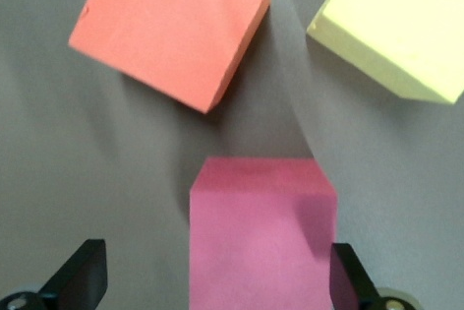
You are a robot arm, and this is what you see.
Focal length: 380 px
[request] Give the sideways, vertical and forward/back distances from the fingertips to the crimson block @ [261, 238]. In mm, please.
[reply] right by 18 millimeters, up by 13 millimeters, back by 6 millimeters
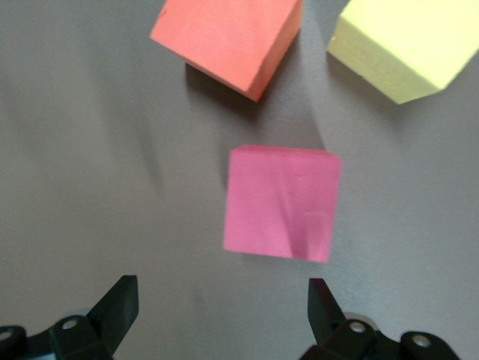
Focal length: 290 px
[request] Give the sideways, vertical and forward/back distances from the fingertips to the magenta-pink foam cube @ [281, 203].
A) left by 32 millimeters, up by 51 millimeters, forward by 3 millimeters
B) right by 32 millimeters, up by 51 millimeters, forward by 3 millimeters
C) left by 32 millimeters, down by 51 millimeters, forward by 3 millimeters
D) right by 32 millimeters, down by 51 millimeters, forward by 3 millimeters
[reply] B
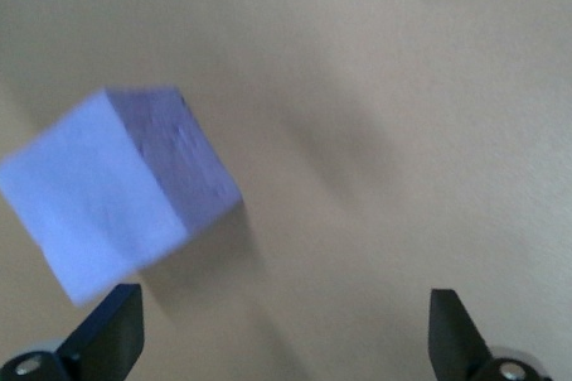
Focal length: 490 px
[request] Give the sideways, vertical and forward/back distances from the fingertips to the lone block @ [119, 194].
A) right by 63 millimeters, up by 37 millimeters, forward by 17 millimeters
B) left by 63 millimeters, up by 37 millimeters, forward by 17 millimeters
C) right by 63 millimeters, down by 37 millimeters, forward by 17 millimeters
D) left by 63 millimeters, down by 37 millimeters, forward by 17 millimeters
[reply] B
